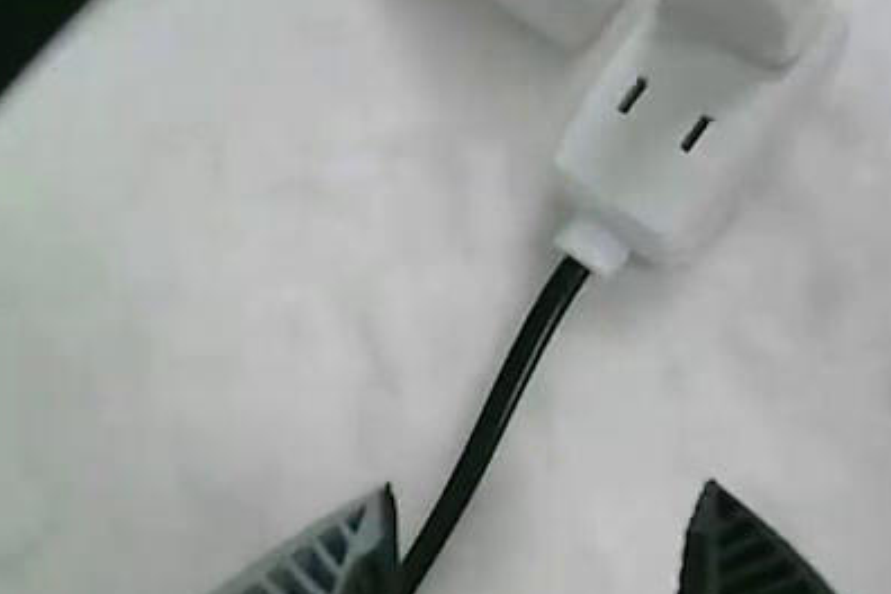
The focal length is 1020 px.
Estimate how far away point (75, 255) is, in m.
0.183
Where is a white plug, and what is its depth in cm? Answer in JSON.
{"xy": [698, 100], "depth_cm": 14.3}
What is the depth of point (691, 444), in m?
0.153
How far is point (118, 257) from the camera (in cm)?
18.1
